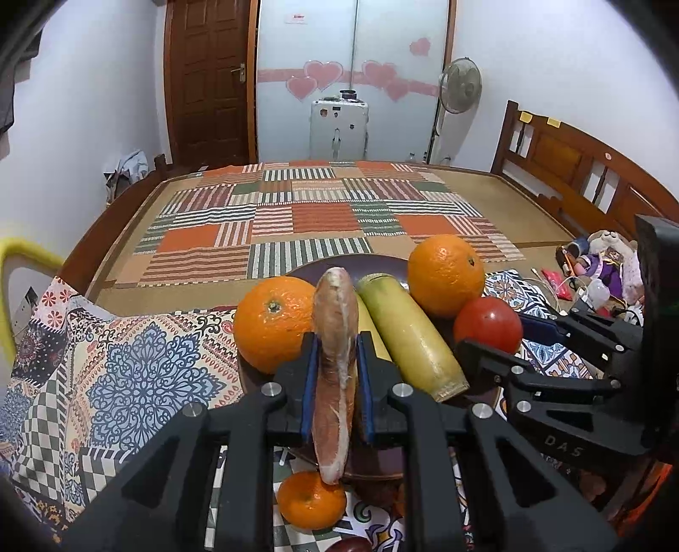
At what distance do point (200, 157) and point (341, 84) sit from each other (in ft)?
5.052

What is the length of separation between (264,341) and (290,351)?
16 mm

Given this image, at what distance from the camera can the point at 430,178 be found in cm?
108.7

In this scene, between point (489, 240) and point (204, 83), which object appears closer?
point (489, 240)

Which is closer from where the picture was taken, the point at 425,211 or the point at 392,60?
the point at 425,211

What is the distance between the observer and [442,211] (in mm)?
830

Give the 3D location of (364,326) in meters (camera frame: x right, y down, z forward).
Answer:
(0.016, 0.034, 0.166)

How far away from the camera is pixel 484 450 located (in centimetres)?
4.8

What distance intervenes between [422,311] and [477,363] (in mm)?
57

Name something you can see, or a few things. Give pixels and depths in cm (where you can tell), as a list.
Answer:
- bed (297, 220): 70.6 cm
- patterned cloth (127, 360): 16.3 cm
- wrapped grapefruit wedge (335, 360): 10.5 cm
- small mandarin (309, 498)

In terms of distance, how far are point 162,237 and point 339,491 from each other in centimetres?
76.5

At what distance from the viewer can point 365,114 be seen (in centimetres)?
139.0

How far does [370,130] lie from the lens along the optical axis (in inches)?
71.80

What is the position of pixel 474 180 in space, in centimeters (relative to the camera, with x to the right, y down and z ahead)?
(70.9, -49.5, 118.8)

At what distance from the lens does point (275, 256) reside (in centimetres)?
58.2

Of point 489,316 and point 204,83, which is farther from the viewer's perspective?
point 204,83

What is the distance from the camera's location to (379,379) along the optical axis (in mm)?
87

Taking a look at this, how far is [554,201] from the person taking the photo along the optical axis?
97.7cm
